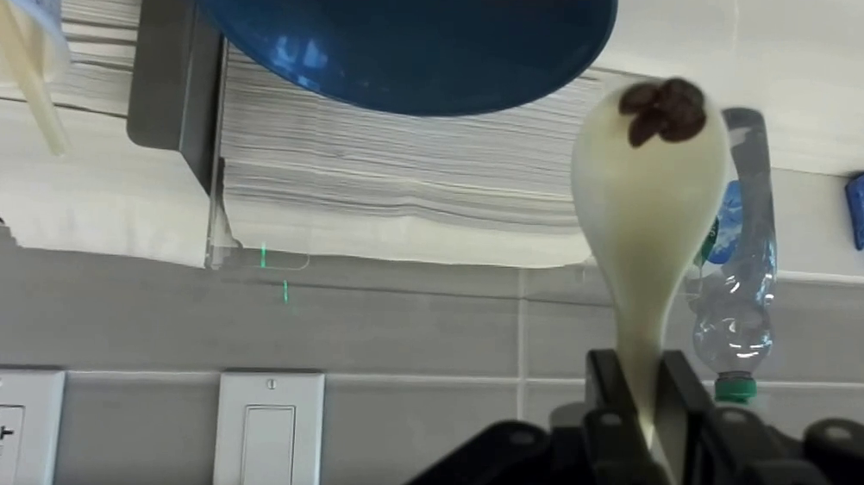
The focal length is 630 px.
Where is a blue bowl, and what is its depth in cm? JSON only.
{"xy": [432, 55], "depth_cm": 34.3}
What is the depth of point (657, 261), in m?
0.160
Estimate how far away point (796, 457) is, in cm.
11.5
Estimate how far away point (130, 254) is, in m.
0.406
